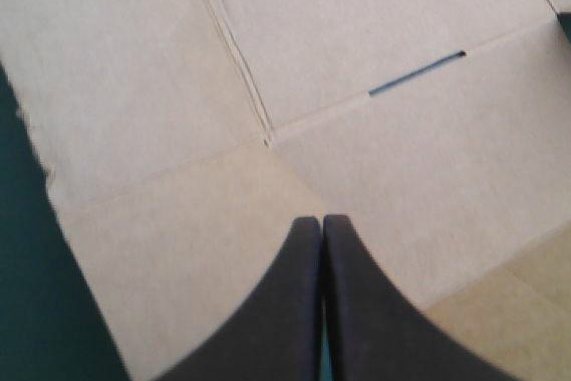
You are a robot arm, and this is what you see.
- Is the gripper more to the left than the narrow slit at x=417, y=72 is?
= yes
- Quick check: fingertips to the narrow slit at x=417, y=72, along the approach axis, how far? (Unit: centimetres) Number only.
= 16.8
